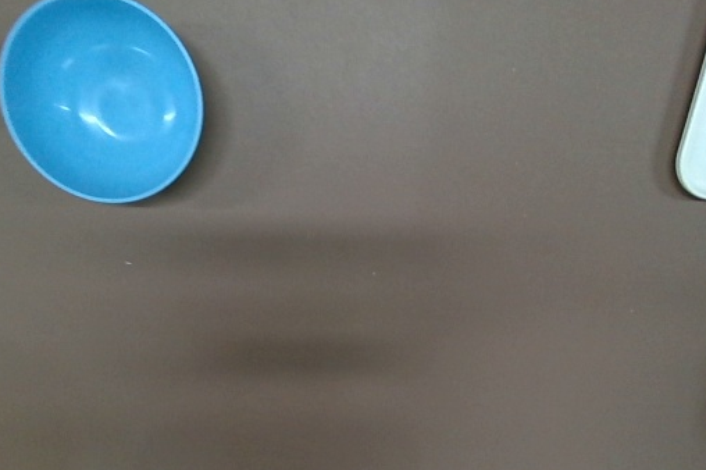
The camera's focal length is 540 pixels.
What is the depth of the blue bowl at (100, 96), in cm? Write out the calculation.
Physical span ~ 13.4 cm
Opposite edges: (31, 165), (169, 27)
Apparent span = sqrt((169 - 31)**2 + (165 - 27)**2) = 195 px
Distance from the camera = focal length * physical span / apparent span = 540 * 13.4 / 195 = 37.1 cm
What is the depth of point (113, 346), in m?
0.471
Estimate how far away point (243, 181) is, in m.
0.430
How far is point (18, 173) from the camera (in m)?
0.423
